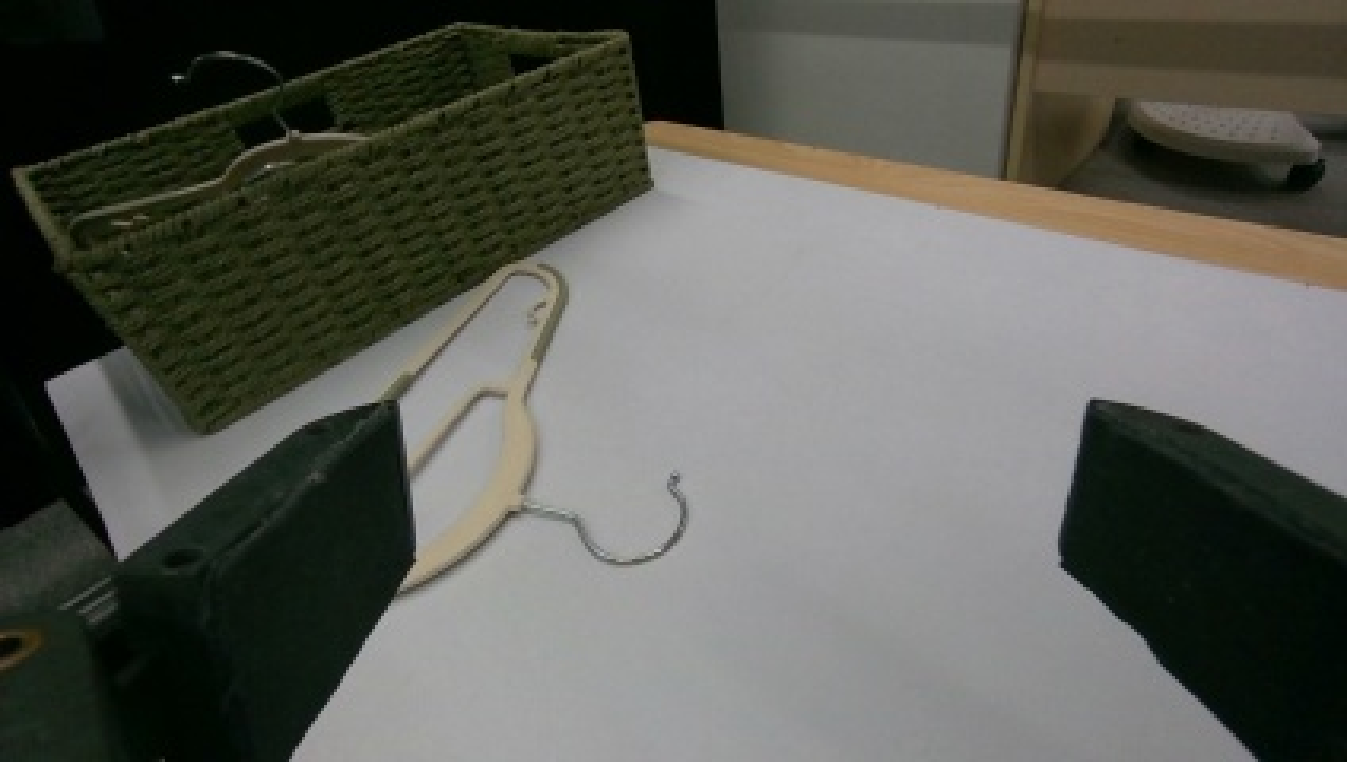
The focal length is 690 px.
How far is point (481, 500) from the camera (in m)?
0.32
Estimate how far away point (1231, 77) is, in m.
1.15
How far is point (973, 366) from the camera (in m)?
0.34
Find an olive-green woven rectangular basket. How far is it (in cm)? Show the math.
Location: (341, 223)
Edge pixels: (92, 307), (644, 123)
Apparent span = √((644 − 92)² + (307 − 123)²) = 582 px
Real span ≈ 37.2 cm
Distance from the camera = focal length × real span / apparent span = 690 × 37.2 / 582 = 44.1 cm
